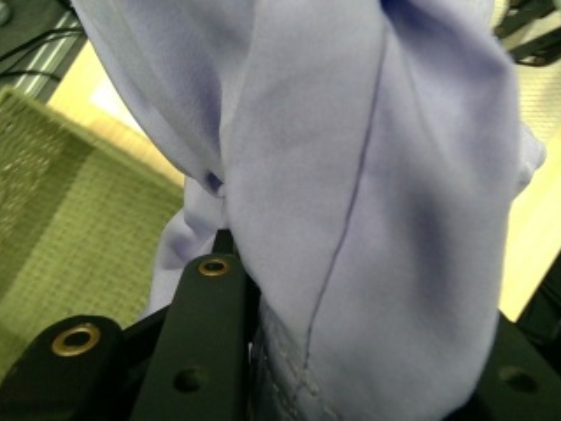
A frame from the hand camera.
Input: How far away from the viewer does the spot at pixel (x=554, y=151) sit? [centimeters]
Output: Approximately 42.1cm.
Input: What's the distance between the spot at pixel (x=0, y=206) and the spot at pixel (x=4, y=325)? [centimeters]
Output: Around 14.3cm, point to point.
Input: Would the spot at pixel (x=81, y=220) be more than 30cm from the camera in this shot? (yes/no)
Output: Yes
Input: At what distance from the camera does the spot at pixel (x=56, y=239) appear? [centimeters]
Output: Estimated at 45.1cm.
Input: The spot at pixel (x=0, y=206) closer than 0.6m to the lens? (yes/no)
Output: Yes
